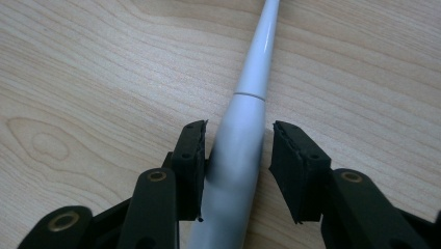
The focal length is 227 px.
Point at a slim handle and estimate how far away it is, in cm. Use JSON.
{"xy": [257, 67], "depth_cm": 10.9}
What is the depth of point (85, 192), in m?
0.124
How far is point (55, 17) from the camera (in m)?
0.140
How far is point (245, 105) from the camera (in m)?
0.091
